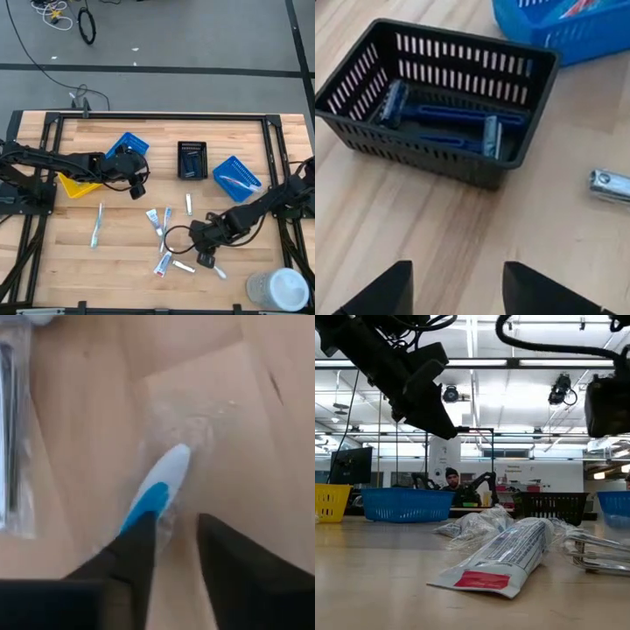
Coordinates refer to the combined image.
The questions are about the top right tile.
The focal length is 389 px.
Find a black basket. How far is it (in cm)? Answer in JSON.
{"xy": [434, 97], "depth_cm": 33.6}
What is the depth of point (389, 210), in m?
0.28
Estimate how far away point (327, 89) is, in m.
0.28
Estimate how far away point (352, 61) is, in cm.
30.1
